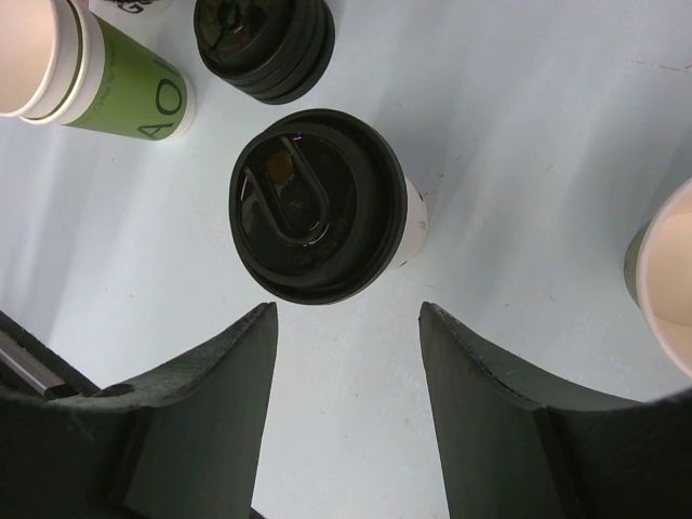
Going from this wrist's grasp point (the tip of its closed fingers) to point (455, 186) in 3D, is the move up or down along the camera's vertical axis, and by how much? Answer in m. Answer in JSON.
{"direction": "up", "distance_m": 0.066}

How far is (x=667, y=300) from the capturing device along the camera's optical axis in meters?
0.227

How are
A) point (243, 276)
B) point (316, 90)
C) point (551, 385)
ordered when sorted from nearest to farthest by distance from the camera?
point (551, 385), point (316, 90), point (243, 276)

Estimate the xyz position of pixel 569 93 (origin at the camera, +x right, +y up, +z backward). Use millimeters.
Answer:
(128, 99, -246)

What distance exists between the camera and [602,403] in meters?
0.063

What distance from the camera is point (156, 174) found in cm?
37.8

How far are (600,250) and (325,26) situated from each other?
23.3 centimetres

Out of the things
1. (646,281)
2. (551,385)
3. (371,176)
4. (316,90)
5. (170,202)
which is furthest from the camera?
(170,202)

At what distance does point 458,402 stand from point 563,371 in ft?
0.610

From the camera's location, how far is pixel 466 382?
90 millimetres

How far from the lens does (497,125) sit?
0.860 feet

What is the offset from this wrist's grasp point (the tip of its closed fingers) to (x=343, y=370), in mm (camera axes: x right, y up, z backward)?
(-4, -61, -158)

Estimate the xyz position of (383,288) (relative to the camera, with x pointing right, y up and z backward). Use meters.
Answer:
(0.022, -0.018, -0.294)

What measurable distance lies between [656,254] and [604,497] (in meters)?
0.231

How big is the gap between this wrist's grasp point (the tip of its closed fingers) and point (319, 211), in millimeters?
50

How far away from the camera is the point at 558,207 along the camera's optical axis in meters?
0.249

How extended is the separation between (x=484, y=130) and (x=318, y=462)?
0.862 ft

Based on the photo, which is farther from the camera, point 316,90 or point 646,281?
point 316,90

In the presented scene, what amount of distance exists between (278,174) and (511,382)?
5.52 inches

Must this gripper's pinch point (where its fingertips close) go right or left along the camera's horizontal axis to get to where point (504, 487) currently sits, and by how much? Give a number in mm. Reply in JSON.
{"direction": "right", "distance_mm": 27}

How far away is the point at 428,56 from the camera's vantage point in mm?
279

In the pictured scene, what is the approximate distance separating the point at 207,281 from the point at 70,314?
7.32 inches

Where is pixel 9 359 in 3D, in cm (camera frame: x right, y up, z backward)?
(-37.5, -10.6, -45.8)

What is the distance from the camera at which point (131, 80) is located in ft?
0.954

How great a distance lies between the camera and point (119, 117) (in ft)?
0.984

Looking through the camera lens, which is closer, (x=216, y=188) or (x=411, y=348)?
(x=411, y=348)

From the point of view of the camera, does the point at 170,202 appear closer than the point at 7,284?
Yes
